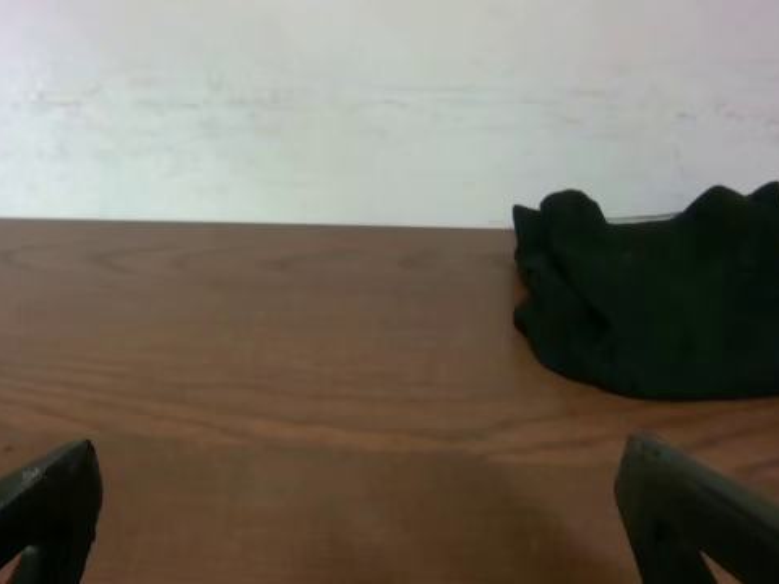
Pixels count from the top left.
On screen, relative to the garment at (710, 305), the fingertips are lower.
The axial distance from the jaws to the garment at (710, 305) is 274 mm.
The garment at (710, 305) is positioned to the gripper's right.
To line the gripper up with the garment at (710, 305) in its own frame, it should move 259 mm to the right and 98 mm down.
